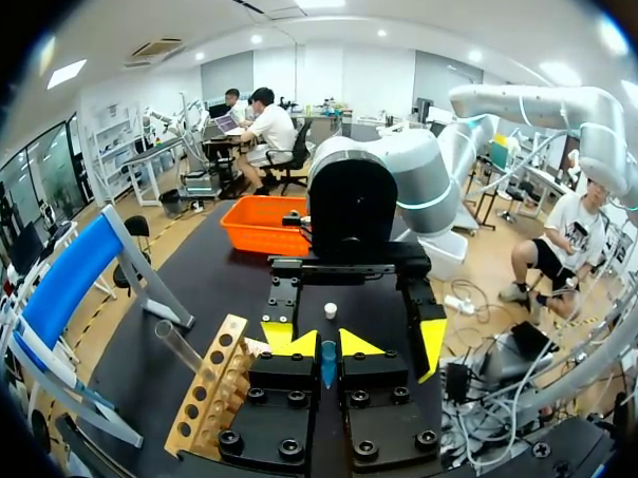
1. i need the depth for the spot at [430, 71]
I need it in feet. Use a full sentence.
In camera coordinates, the spot at [430, 71] has a depth of 11.4ft.
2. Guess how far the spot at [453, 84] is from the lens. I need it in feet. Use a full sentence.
The depth of the spot at [453, 84] is 11.5ft.
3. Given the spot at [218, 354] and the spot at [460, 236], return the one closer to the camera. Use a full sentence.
Of the spot at [218, 354] and the spot at [460, 236], the shallower in depth is the spot at [218, 354].
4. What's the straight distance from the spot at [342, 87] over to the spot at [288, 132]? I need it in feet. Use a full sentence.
In the real scene, the spot at [342, 87] and the spot at [288, 132] are separated by 10.5ft, point to point.
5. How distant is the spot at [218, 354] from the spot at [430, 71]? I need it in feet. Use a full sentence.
The distance separating the spot at [430, 71] and the spot at [218, 354] is roughly 18.7ft.
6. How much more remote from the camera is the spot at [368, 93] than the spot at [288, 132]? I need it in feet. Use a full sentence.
With the spot at [288, 132] set to zero depth, the spot at [368, 93] sits at 6.7ft.
